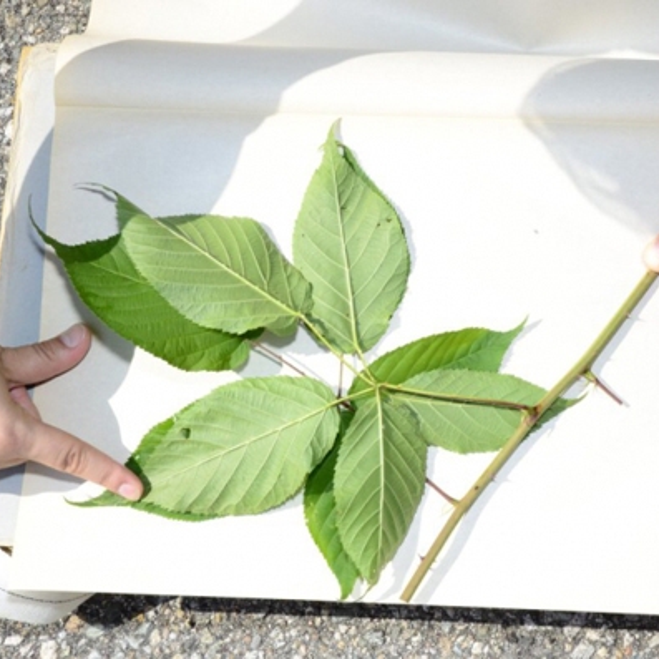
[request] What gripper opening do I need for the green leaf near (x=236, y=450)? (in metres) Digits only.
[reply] 0.072
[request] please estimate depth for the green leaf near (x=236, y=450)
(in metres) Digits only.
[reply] 0.949
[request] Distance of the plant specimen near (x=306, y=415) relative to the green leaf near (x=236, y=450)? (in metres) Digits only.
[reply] 0.044
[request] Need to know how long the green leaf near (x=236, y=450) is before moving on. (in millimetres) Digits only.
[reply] 152
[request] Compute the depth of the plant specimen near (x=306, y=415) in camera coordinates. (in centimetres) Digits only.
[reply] 95.7
